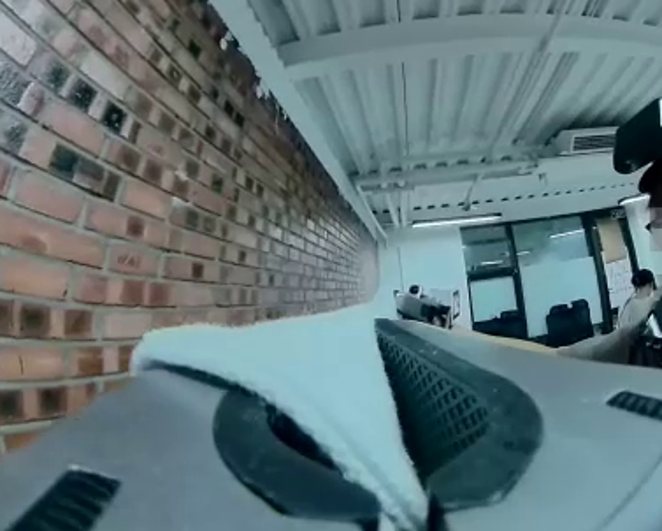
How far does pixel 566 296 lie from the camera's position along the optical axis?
12.087 ft

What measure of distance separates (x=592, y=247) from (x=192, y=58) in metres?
5.964

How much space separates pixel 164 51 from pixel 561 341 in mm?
5493

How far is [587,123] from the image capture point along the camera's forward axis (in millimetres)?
1554

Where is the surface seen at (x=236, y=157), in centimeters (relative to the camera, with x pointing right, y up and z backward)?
(-30.9, 32.7, -77.7)

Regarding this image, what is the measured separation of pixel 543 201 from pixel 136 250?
526.9 cm

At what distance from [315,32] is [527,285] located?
477.0cm

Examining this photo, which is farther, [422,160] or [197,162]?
[422,160]

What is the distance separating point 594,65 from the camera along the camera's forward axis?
92.1cm

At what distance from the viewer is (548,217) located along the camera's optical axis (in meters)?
3.827

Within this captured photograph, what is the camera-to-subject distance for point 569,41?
0.674 metres

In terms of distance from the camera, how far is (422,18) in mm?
895

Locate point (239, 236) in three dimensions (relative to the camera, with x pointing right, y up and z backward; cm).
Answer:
(-28.5, 8.2, -81.9)

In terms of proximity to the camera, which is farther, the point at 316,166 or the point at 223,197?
the point at 316,166

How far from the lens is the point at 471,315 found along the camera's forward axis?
4.110 m

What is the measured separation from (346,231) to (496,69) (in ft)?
5.590

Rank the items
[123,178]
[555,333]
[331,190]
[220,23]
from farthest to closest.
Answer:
[555,333] → [331,190] → [220,23] → [123,178]

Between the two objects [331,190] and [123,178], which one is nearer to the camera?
[123,178]

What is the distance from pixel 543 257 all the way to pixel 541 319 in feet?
3.508

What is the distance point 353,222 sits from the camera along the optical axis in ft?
8.532

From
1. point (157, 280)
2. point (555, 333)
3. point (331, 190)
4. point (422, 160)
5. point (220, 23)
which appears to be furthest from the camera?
point (555, 333)

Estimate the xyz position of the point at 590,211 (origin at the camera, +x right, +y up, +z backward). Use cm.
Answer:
(486.3, 69.8, -358.1)

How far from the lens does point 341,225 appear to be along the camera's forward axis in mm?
2103
